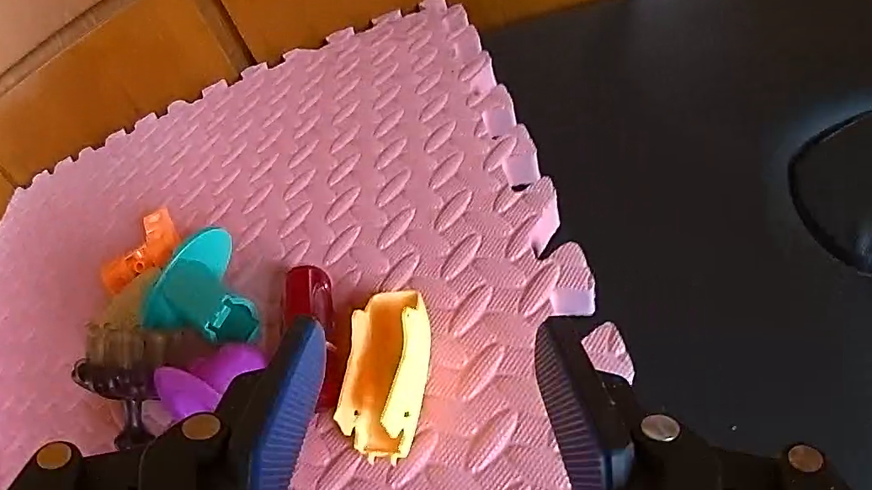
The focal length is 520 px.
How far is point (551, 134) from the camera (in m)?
0.303
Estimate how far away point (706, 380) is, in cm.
18.8
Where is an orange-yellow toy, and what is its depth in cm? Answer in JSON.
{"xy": [385, 372], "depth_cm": 19.9}
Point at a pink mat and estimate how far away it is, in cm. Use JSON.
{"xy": [355, 157], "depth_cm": 33.3}
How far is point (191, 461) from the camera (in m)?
0.066
